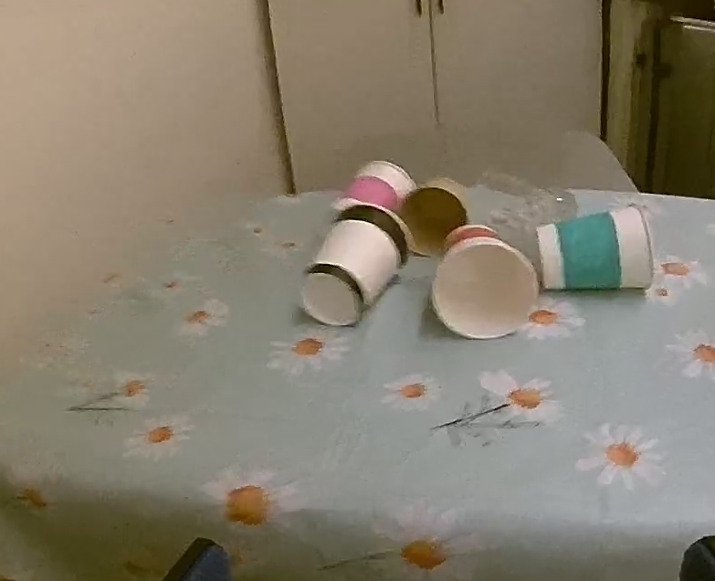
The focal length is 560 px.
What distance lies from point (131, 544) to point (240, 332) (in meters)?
0.197

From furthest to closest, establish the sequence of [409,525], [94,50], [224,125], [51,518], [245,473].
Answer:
[224,125], [94,50], [51,518], [245,473], [409,525]

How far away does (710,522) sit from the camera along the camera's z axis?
0.762 ft

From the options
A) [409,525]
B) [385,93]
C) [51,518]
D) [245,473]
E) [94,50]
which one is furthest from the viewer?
[385,93]

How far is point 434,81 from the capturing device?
1.644 m

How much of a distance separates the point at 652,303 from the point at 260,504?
340 millimetres

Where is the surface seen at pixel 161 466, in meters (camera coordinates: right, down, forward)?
(-0.133, 0.110, 0.344)

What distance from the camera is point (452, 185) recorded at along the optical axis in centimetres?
53.6

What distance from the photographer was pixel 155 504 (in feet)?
1.064

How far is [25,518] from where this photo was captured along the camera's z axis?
1.243 ft

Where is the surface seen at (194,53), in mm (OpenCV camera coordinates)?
(-443, -633, 1352)

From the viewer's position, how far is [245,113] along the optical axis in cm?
164.4

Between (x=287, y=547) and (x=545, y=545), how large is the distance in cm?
15.0

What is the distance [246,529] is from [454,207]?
34.4 cm

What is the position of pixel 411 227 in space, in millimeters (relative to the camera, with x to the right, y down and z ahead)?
(52, -62, 549)

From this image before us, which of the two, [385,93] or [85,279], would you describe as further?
[385,93]

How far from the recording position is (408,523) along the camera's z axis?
279 millimetres

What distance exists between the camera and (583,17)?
1.423 meters

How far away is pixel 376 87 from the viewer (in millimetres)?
1698

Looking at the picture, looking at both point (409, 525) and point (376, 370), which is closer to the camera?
point (409, 525)

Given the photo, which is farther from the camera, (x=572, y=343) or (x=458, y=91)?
(x=458, y=91)

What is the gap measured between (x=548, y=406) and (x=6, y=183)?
0.909 metres

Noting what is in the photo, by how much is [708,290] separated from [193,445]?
1.435 ft
